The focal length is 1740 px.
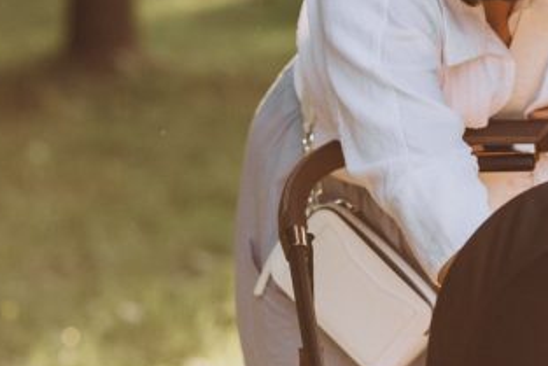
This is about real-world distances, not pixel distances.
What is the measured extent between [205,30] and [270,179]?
10.0 m

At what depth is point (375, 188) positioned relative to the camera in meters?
2.60

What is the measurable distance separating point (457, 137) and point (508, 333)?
429 mm

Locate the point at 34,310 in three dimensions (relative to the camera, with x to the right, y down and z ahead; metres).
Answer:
(-0.88, 0.47, 6.49)

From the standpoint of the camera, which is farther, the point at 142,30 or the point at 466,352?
the point at 142,30

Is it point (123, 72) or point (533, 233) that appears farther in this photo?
point (123, 72)

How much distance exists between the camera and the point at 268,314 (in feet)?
10.2

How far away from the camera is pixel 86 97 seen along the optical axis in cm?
1016

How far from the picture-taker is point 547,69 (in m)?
2.96

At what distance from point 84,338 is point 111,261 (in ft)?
3.22

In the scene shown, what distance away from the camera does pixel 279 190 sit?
3103mm

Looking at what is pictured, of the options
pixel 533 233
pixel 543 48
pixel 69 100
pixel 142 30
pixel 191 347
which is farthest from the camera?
pixel 142 30

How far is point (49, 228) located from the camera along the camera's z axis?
7.60 m

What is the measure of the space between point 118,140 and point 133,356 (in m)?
3.34

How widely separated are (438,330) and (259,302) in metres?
0.77

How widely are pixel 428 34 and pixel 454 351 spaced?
1.91 feet

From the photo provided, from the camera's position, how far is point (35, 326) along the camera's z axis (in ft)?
20.7

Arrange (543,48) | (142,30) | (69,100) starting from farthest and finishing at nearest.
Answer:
(142,30) > (69,100) > (543,48)

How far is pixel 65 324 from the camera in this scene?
632cm

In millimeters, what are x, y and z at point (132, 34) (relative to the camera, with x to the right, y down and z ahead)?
(-884, -928, 10876)

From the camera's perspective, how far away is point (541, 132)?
2.88 meters

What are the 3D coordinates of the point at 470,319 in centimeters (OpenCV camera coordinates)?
(26, 18, 232)

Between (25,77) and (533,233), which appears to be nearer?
(533,233)
